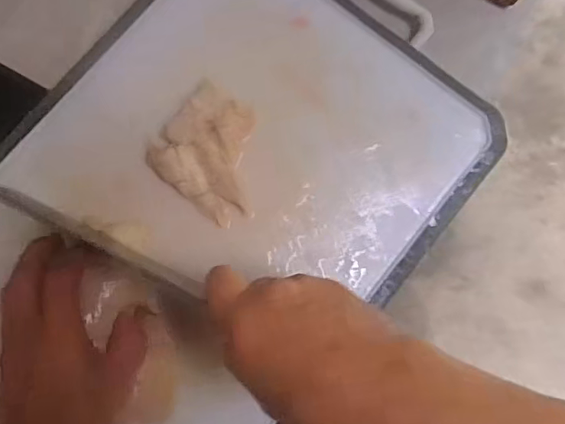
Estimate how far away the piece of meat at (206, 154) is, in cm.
40.8
